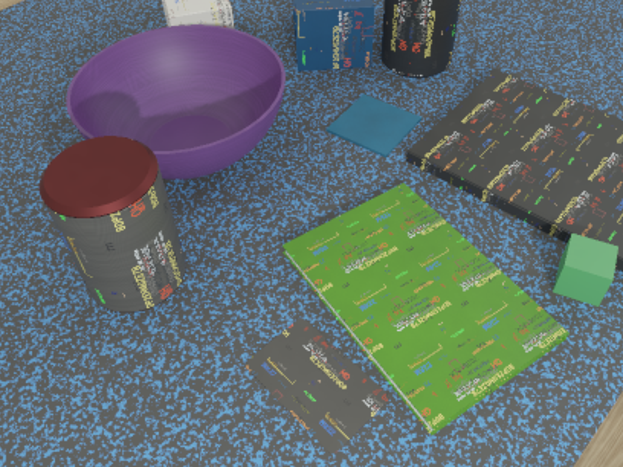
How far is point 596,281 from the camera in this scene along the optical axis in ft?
1.40

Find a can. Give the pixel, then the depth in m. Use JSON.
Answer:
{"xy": [115, 222], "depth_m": 0.377}

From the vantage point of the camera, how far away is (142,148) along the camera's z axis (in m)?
0.40

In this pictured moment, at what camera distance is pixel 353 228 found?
0.48 metres

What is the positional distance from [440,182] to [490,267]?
103 millimetres

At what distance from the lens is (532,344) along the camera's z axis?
1.358ft

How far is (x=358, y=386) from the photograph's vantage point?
407mm

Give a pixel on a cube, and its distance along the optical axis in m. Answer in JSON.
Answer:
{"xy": [585, 269], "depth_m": 0.425}

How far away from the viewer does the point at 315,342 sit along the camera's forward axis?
429mm

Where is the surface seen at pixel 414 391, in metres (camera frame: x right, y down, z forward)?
(0.065, 0.100, 0.394)

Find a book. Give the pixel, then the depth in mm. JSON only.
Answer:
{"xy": [579, 174], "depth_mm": 513}

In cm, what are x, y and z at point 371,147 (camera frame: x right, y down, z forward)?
(5.5, -7.8, 55.6)

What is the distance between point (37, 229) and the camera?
507 mm

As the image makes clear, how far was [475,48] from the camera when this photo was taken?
2.172 feet
